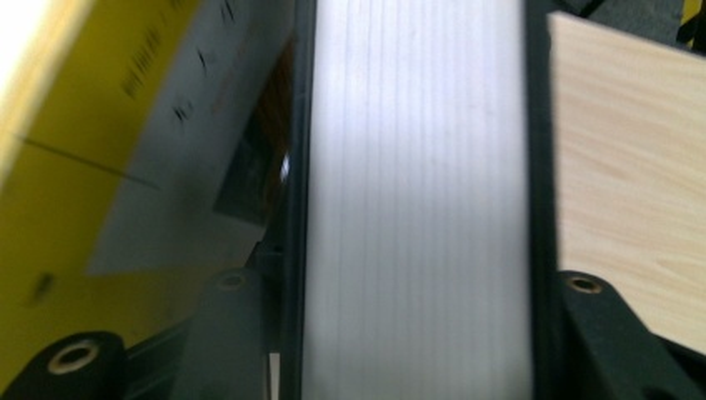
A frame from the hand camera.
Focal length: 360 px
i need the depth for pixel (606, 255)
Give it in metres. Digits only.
0.266
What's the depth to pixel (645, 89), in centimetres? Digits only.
28.0
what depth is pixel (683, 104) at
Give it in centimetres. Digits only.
28.0
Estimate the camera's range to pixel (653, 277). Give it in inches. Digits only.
10.5
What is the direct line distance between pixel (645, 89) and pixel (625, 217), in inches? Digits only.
4.1
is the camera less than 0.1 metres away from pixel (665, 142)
No.
